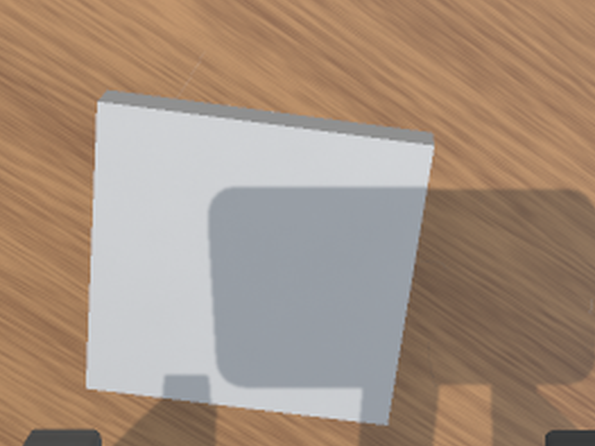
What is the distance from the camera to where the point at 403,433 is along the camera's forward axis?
0.250 m

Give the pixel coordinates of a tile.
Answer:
[252, 256]

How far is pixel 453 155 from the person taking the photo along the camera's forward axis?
8.57 inches

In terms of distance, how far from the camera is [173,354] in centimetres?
23.6

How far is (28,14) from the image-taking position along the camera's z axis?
212 mm

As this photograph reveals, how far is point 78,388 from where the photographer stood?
0.252m

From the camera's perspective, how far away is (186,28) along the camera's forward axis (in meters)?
0.210

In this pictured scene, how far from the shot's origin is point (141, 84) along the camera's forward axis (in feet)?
0.711
